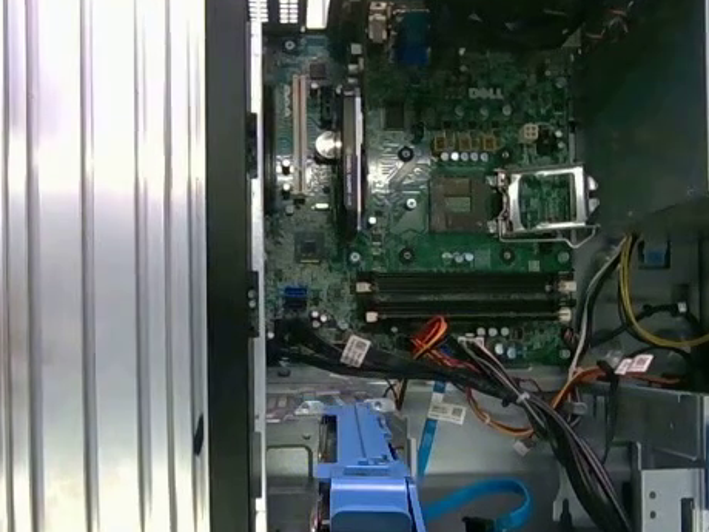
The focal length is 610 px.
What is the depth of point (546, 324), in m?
0.456
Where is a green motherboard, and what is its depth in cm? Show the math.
Location: (458, 119)
Edges: (411, 329), (423, 64)
Size in pixels = sqrt((423 - 411)^2 + (329 - 64)^2) = 265 px
True size ≈ 19.7 cm
Distance = focal length * true size / size in pixels = 610 * 19.7 / 265 = 45.3 cm
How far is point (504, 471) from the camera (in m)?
0.470
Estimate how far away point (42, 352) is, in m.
0.453
